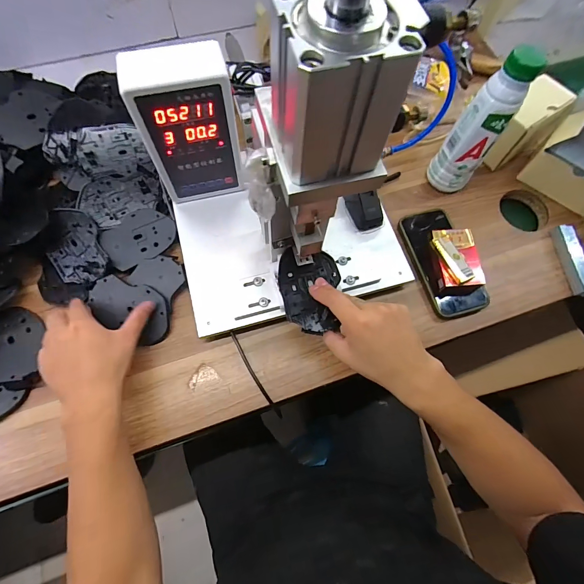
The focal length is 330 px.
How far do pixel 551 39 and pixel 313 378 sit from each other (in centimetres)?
88.9

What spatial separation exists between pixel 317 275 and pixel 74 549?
1.187 feet

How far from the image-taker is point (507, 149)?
20.30 inches

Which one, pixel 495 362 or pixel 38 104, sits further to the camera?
pixel 495 362

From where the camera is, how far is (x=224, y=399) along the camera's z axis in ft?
1.36

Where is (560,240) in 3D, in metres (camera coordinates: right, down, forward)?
(0.411, -0.079, 0.499)

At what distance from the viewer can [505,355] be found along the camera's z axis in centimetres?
104.9

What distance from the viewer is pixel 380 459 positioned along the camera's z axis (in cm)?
66.5

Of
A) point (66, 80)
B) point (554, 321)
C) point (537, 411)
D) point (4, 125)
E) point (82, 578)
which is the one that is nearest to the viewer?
point (82, 578)

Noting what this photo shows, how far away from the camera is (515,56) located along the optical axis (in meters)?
0.37

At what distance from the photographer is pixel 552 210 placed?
0.54 metres

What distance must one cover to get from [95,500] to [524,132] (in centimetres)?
71.2

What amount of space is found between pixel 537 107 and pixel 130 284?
65.4 centimetres

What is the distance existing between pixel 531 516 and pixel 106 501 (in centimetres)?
42.1

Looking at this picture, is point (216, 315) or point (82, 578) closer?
point (82, 578)

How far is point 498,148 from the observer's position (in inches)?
20.73

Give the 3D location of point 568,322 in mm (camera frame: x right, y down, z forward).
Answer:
(732, 79, 863)

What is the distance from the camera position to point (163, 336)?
16.97 inches

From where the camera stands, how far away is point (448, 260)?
17.32 inches

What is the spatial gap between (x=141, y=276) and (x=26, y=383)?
18.7 centimetres

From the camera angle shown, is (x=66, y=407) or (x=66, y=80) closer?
(x=66, y=407)

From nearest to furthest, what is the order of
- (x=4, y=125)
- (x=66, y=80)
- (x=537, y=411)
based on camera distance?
(x=4, y=125), (x=66, y=80), (x=537, y=411)

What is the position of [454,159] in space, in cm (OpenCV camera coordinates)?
(23.6, -19.3, 47.5)
